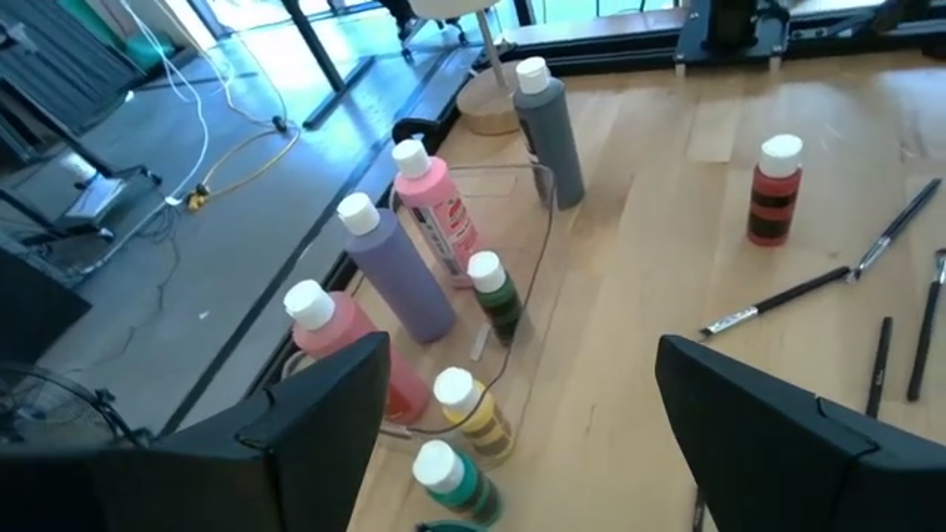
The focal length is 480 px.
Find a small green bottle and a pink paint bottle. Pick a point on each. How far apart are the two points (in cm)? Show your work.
Small green bottle: at (494, 287), depth ≈ 37.7 cm
Pink paint bottle: at (424, 186), depth ≈ 40.4 cm
Difference in the image plane ≈ 10.2 cm
Depth difference = 40.4 - 37.7 = 2.7 cm
Straight-line distance = sqrt(difference in the image plane^2 + depth difference^2) = sqrt(10.2^2 + 2.7^2) = 10.6 cm
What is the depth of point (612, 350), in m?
0.408
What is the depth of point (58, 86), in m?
3.682
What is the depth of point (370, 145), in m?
2.491
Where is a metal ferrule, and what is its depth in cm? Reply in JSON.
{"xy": [747, 312], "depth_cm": 38.5}
